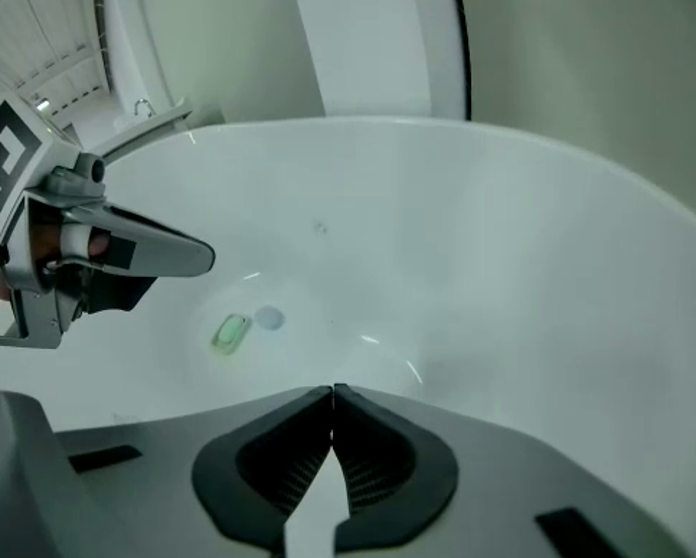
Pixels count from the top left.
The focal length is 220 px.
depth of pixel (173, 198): 579mm
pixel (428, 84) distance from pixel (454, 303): 305mm
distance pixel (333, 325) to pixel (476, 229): 371mm
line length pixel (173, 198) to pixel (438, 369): 889mm
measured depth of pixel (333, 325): 508mm
